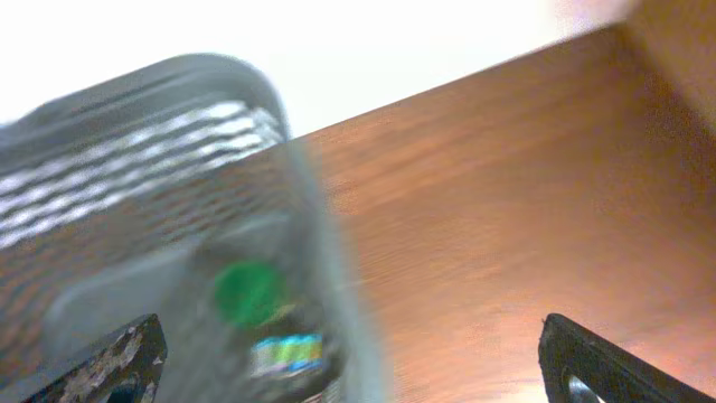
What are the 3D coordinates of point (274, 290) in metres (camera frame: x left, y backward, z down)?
(0.100, -0.453, 0.112)

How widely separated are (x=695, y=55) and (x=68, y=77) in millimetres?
744

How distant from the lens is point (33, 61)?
30.3cm

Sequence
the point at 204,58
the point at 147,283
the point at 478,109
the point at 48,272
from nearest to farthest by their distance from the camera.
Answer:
the point at 204,58
the point at 48,272
the point at 147,283
the point at 478,109

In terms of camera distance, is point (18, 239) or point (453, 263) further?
point (453, 263)

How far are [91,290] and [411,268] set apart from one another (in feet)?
1.366

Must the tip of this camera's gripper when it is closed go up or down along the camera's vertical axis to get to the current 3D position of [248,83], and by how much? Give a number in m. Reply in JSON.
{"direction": "up", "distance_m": 0.119}

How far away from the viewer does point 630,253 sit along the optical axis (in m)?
0.463

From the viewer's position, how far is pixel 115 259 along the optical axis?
452 mm

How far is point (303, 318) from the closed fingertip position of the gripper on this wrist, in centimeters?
36.6

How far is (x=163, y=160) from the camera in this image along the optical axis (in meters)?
0.337

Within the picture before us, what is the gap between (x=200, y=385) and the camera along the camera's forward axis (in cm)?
42.1

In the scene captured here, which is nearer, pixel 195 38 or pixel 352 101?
pixel 195 38

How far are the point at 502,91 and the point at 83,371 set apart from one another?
0.601 meters

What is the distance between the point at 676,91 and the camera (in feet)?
1.710

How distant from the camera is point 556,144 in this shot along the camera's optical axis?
1.710ft

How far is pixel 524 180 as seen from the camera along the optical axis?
50.7cm

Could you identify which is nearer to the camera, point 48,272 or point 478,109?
point 48,272

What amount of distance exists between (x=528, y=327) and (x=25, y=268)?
1.888ft

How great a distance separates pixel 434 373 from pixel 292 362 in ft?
0.559

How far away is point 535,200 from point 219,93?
1.384ft

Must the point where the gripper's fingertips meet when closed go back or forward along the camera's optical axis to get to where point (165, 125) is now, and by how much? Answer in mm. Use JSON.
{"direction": "forward", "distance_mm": 201}

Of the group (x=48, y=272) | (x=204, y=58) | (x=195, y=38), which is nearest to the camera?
(x=204, y=58)

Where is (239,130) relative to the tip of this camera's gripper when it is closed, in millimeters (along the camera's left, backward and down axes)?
(105, -238, -99)

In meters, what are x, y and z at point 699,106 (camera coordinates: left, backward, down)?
(-0.494, -0.515, -0.134)

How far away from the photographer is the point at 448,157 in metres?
0.529

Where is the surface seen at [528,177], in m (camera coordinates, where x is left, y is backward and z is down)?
(-0.244, -0.508, -0.032)
